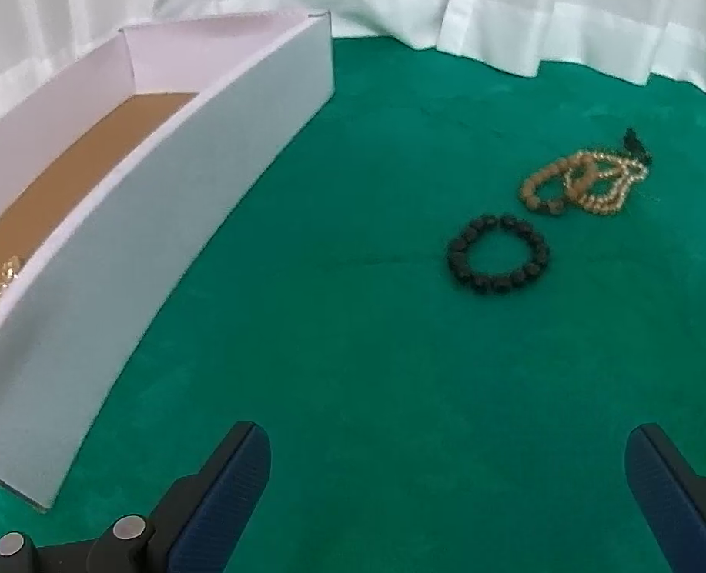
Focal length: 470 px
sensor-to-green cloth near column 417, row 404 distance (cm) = 25.1
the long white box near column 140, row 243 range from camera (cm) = 28.6
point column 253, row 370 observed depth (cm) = 27.7
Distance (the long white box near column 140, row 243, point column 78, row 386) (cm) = 9.7
